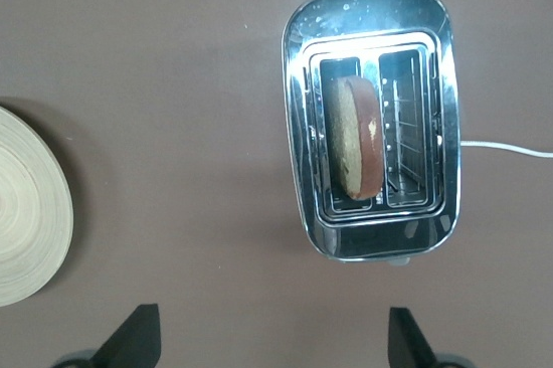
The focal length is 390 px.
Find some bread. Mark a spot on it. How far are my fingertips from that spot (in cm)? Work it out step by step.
Where the fingertips would meet: pixel (278, 316), depth ≈ 16.4 cm
Bread: pixel (354, 120), depth ≈ 30.9 cm
Ahead = object depth - fingertip depth = 30.9 - 16.4 = 14.5 cm
Right of the fingertips ≈ 5.1 cm
Down from the fingertips ≈ -10.3 cm
Straight-line distance = √(ahead² + right² + down²) = √(14.5² + 5.1² + (-10.3)²) = 18.5 cm
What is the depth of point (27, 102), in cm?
53.6
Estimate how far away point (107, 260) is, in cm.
57.6
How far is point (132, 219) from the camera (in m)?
0.563
